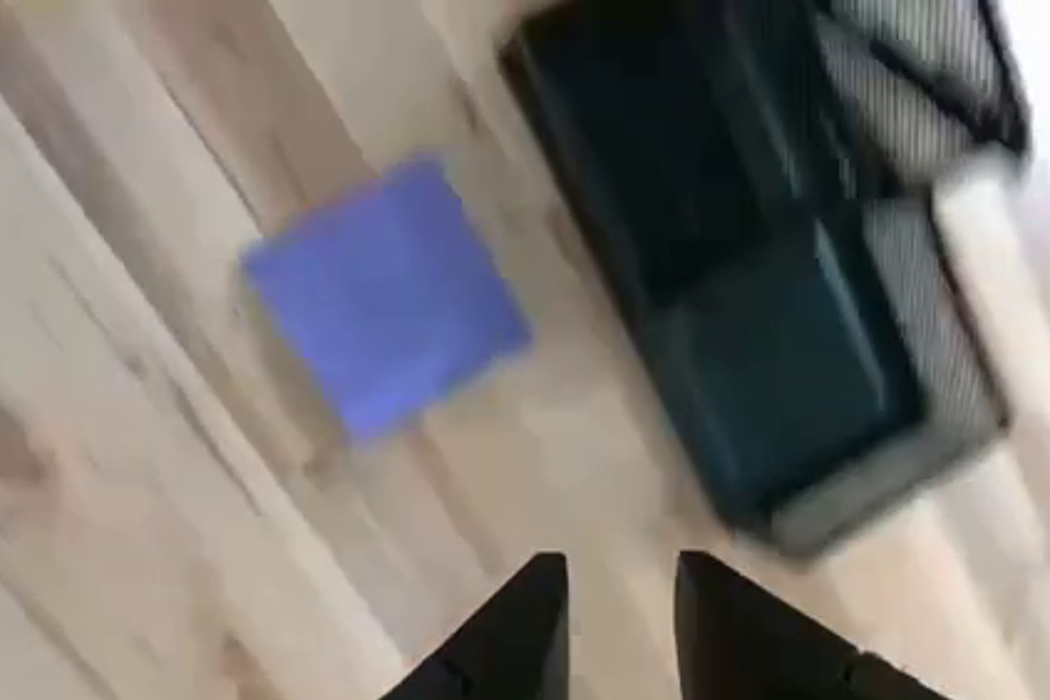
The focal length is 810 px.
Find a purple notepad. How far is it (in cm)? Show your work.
Pixel: (388, 296)
Edge pixels: (333, 202), (449, 390)
Apparent span = sqrt((449 - 333)**2 + (390 - 202)**2) = 221 px
Physical span ~ 7.6 cm
Distance = focal length * physical span / apparent span = 810 * 7.6 / 221 = 27.9 cm
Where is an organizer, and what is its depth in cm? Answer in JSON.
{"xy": [778, 237], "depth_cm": 31.4}
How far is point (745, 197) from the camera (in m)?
0.308
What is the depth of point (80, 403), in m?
0.268
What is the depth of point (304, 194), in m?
0.275
